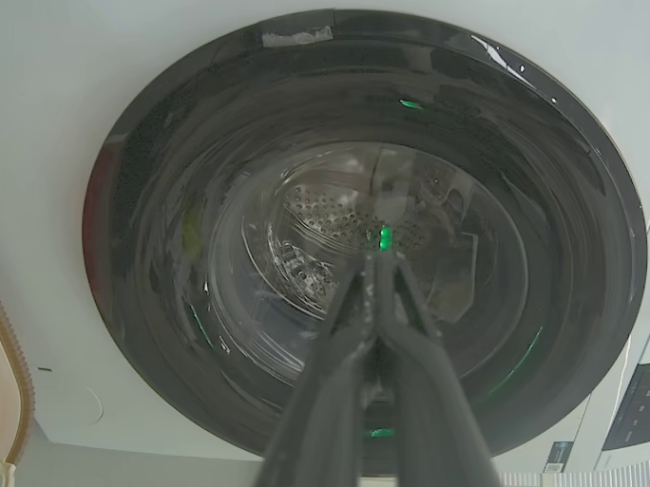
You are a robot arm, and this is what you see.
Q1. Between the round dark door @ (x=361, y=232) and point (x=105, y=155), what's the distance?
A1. 23.4 centimetres

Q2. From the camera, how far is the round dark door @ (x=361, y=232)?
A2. 47.5 centimetres

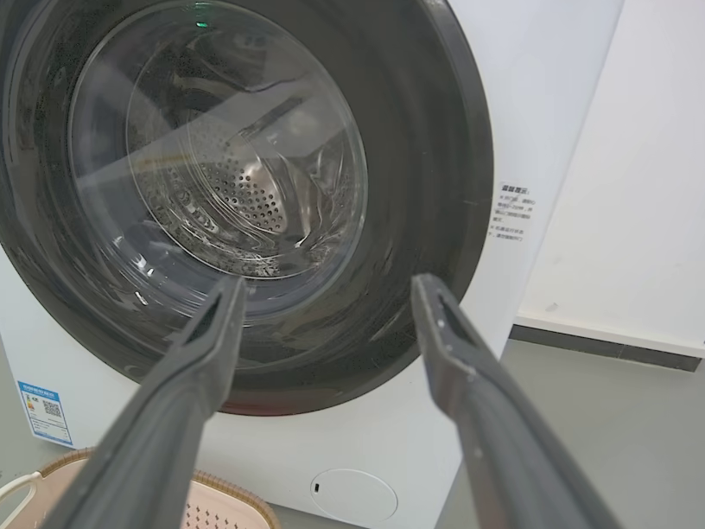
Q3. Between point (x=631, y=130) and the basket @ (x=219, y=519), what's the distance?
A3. 97.2 centimetres

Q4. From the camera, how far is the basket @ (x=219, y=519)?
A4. 49.3 centimetres

